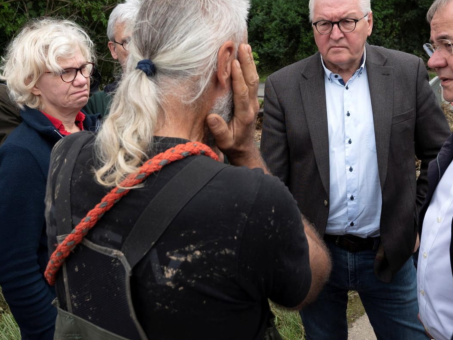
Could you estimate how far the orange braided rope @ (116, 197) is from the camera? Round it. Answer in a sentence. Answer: The orange braided rope @ (116, 197) sits 1.1 m from the camera.
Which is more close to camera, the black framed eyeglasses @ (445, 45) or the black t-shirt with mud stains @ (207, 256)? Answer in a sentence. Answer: Of the black t-shirt with mud stains @ (207, 256) and the black framed eyeglasses @ (445, 45), the one nearer the lens is the black t-shirt with mud stains.
